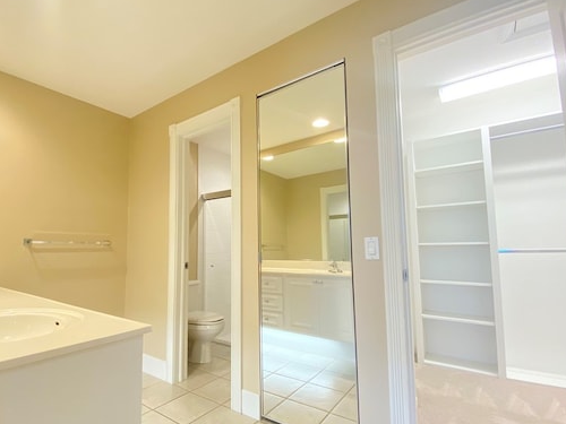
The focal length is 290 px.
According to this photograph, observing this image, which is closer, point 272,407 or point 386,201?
point 386,201

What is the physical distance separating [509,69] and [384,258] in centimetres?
187

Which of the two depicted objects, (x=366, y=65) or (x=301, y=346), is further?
(x=301, y=346)

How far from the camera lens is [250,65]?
2098 millimetres

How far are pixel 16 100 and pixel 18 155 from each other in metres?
0.43

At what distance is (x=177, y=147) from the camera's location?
2442mm

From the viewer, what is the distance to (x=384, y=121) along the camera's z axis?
156cm

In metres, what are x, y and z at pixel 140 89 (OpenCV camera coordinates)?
(-1.20, -1.02, 2.40)

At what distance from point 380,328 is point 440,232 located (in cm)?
192

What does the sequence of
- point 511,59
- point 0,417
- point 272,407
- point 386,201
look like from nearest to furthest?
1. point 0,417
2. point 386,201
3. point 272,407
4. point 511,59

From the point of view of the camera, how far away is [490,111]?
9.35 ft

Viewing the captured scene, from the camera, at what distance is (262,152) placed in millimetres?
2024

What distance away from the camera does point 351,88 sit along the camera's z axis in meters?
1.69

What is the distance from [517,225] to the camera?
2728 mm

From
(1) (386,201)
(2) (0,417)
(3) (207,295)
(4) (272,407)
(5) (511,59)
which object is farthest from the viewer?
(3) (207,295)

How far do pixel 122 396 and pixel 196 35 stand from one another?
6.43 feet

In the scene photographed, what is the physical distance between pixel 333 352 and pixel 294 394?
1.24ft

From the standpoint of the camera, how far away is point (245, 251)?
1.97 metres

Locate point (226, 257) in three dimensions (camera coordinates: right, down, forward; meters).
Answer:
(-0.72, 0.57, 3.58)

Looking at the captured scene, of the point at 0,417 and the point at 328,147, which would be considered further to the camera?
the point at 328,147

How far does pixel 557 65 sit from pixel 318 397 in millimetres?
2029

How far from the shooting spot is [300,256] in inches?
84.0

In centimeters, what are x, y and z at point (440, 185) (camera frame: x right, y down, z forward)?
(152, -25, 310)
